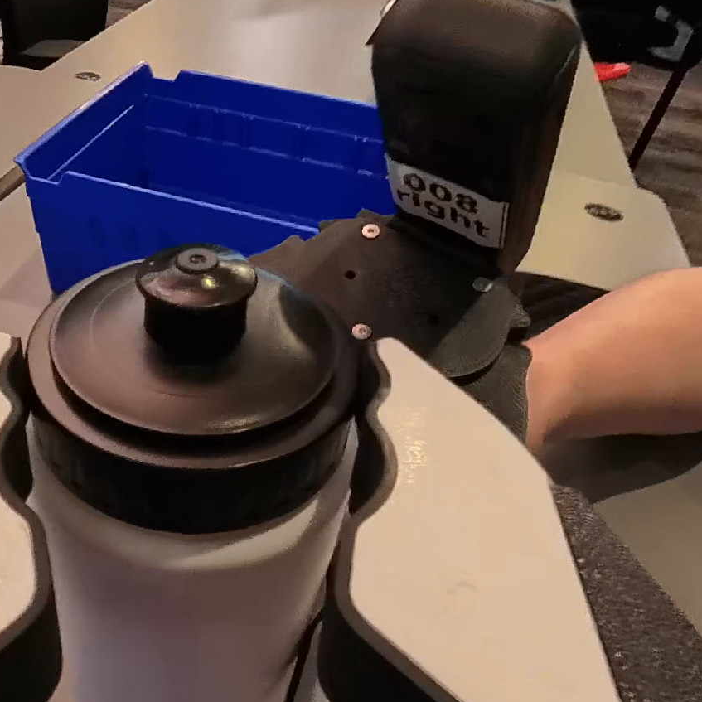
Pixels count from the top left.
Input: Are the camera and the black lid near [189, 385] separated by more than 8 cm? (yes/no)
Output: yes
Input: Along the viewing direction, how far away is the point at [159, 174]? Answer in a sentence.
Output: The point at [159, 174] sits about 58.7 cm away.
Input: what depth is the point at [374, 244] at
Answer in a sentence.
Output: It's 23.3 cm away.
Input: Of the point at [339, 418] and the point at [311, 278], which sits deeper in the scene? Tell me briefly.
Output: Looks like the point at [311, 278].
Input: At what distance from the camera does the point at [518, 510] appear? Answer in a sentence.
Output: It's 9.3 cm away.
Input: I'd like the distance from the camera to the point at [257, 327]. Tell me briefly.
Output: About 12.7 cm from the camera.
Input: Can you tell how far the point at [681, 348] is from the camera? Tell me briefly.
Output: Estimated at 40.8 cm.
